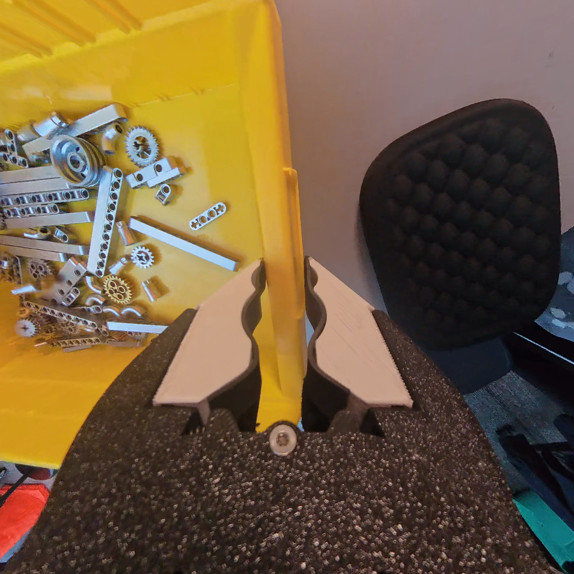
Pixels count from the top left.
(1) Which lies at a shorter distance from the camera: the point at <566, 320> or the point at <202, 291>? Reply in plain English.
Solution: Should be the point at <202, 291>.
(2) If you measured from the camera, how much farther would the point at <25, 444> be than the point at <265, 141>? (in cm) Reply in plain English.
Solution: 4.5 cm, approximately.
(3) Tell me if the point at <130, 137> is nearer to the camera than 7 cm.
Solution: No.
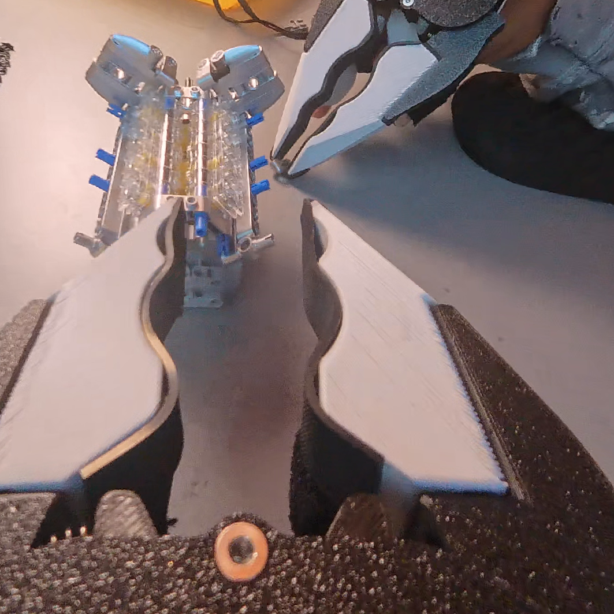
(4) Which lies at a shorter distance from the camera: the point at <419, 456> or the point at <532, 264>? Reply in plain English.
Solution: Should be the point at <419, 456>.
(5) Tell me if the point at <472, 39> is nearer to the camera than 10 cm.
Solution: No.
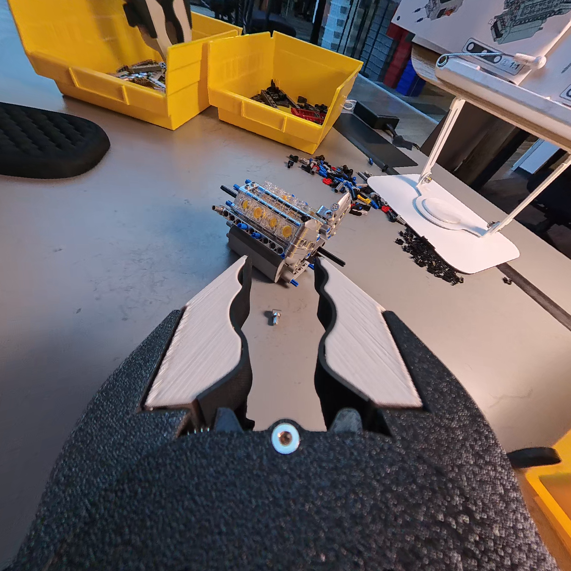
(6) Which lies at a shorter distance from the camera: the point at <169, 392> or the point at <201, 172>? Reply in plain English.
Solution: Should be the point at <169, 392>.
(7) Tell me if the point at <308, 23> is nearer to the camera than 890 cm.
Solution: Yes.
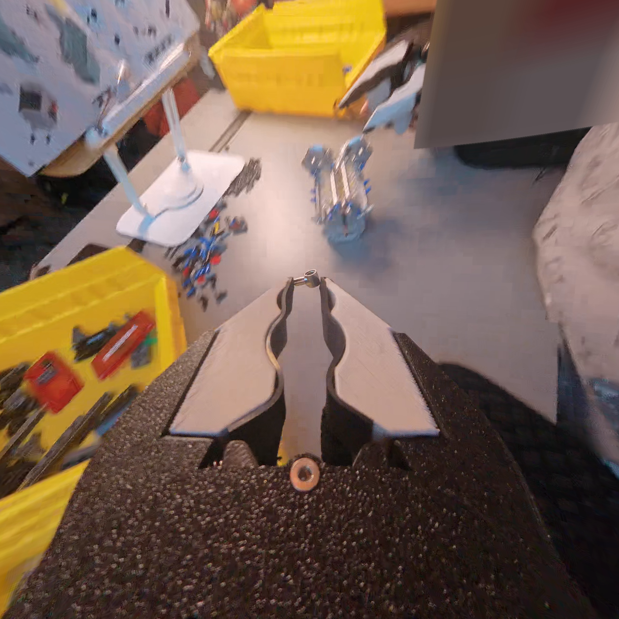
(8) Which lies at a shorter distance from the camera: the point at <454, 331> or the point at <351, 22>? Reply in plain English.
Solution: Should be the point at <454, 331>.
(9) Tell me if the point at <410, 170> is nearer to the camera than 30 cm.
Solution: No.
